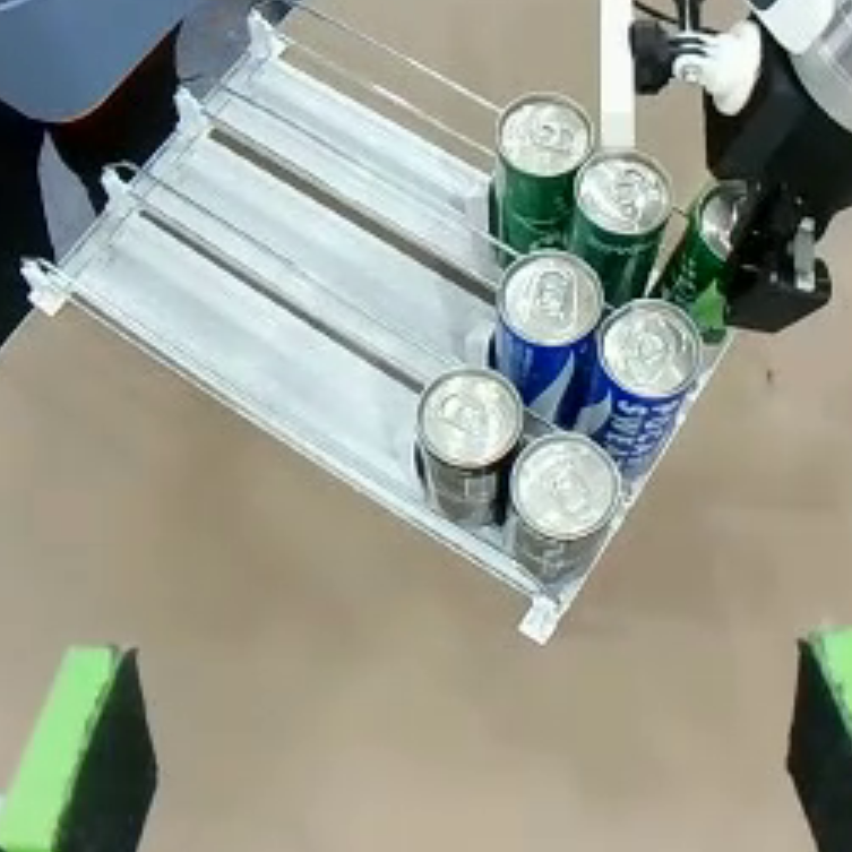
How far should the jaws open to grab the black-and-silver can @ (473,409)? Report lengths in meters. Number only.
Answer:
0.047
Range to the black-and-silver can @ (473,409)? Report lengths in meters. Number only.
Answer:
0.585
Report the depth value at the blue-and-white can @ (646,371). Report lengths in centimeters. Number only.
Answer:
57.4
